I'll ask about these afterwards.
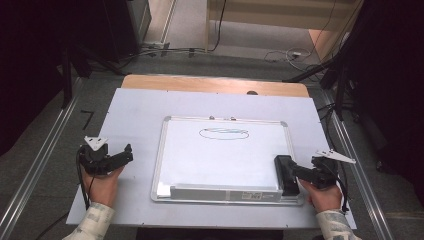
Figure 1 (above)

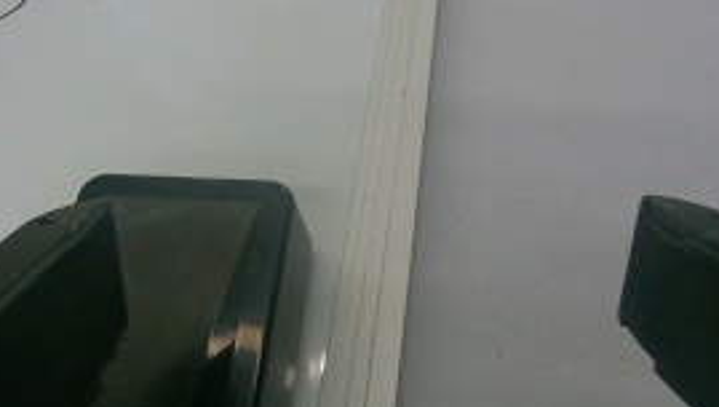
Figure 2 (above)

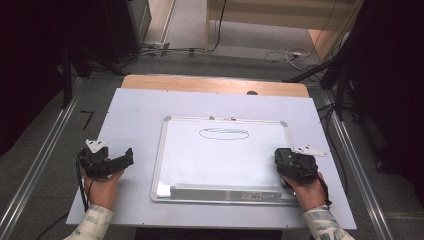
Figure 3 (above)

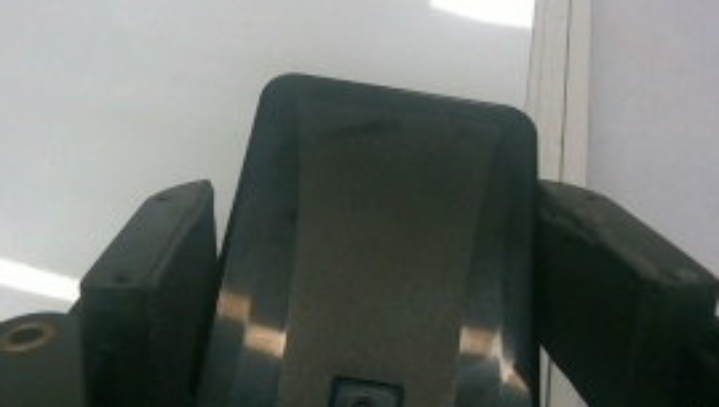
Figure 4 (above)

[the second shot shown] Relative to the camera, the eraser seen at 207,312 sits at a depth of 112 mm.
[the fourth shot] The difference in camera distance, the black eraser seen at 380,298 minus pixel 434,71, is -94 mm.
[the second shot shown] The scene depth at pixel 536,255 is 156 mm.
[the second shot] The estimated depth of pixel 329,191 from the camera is 160 mm.
